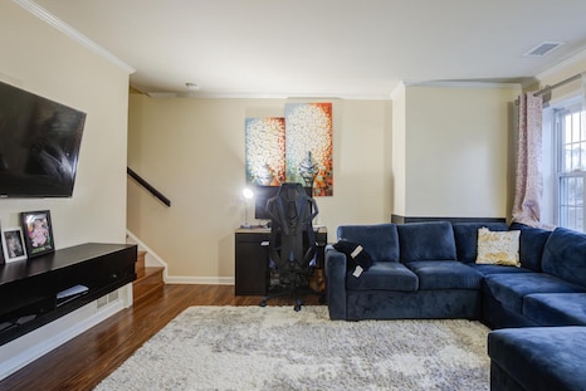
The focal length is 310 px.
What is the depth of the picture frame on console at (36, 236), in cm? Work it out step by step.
Opposite edges: (34, 210), (40, 255)
Actual size: about 33.0 cm
Size in the image = sqrt((40 - 34)^2 + (255 - 210)^2) = 45 px
Distance from the camera = focal length * actual size / size in the image = 310 * 33.0 / 45 = 227.3 cm
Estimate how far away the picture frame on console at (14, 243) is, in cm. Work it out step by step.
Opposite edges: (10, 229), (17, 261)
Actual size: about 22.1 cm
Size in the image = sqrt((17 - 10)^2 + (261 - 229)^2) = 33 px
Distance from the camera = focal length * actual size / size in the image = 310 * 22.1 / 33 = 207.6 cm
